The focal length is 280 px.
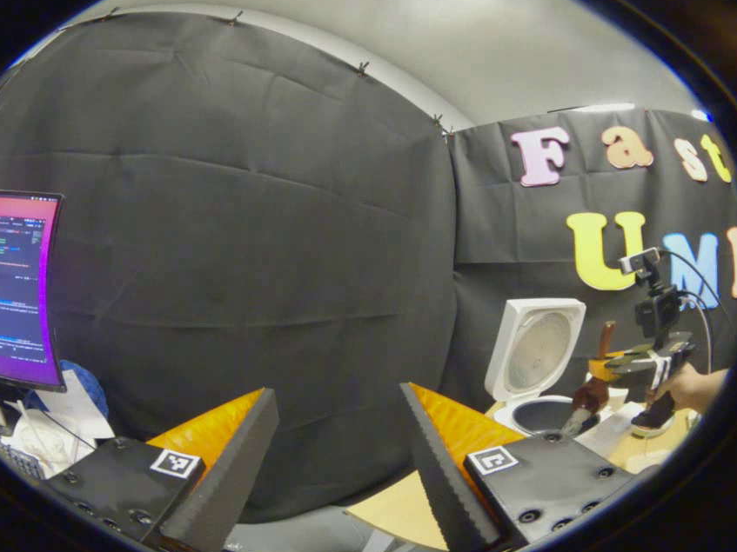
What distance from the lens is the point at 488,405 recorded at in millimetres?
1021

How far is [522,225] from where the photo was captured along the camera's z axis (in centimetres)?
108.5

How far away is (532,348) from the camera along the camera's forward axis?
0.529 meters

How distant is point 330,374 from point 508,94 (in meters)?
3.433

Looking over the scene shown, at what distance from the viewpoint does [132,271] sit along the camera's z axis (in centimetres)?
42.9

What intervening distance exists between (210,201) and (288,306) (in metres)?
0.369

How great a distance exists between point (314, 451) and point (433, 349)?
68.4cm

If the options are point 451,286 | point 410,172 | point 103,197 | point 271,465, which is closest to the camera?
point 103,197

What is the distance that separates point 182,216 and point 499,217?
1240 mm

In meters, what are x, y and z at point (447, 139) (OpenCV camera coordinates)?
(0.509, -0.926, 1.460)

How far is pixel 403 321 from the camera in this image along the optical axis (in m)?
1.061

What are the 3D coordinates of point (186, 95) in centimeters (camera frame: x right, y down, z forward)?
(-45.1, -53.6, 45.5)

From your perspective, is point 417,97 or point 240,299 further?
point 417,97

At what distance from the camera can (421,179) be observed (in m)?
1.190

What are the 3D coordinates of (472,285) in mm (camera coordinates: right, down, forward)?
(482, 53, 1230)

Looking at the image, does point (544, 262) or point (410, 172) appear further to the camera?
point (410, 172)

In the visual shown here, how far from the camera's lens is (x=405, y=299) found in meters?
1.071

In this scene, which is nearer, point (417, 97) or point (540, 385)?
point (540, 385)

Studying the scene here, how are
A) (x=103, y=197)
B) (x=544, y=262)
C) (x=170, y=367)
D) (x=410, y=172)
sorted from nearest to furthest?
(x=103, y=197), (x=170, y=367), (x=544, y=262), (x=410, y=172)

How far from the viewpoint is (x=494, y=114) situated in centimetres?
269.4

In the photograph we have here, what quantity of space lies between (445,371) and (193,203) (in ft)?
4.087

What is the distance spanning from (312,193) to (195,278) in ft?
1.425

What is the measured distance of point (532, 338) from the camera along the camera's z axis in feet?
1.713
